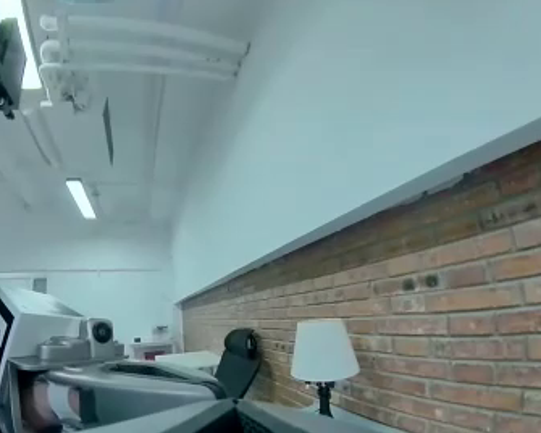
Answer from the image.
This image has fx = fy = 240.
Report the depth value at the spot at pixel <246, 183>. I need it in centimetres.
About 141.1 centimetres.
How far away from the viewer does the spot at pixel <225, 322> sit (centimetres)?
About 194.9 centimetres.
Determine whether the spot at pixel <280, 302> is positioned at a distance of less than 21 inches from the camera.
No.
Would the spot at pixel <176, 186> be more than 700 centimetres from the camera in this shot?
No.
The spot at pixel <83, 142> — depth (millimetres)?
About 2033 millimetres.
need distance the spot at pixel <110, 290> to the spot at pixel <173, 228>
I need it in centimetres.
About 158.3 centimetres.
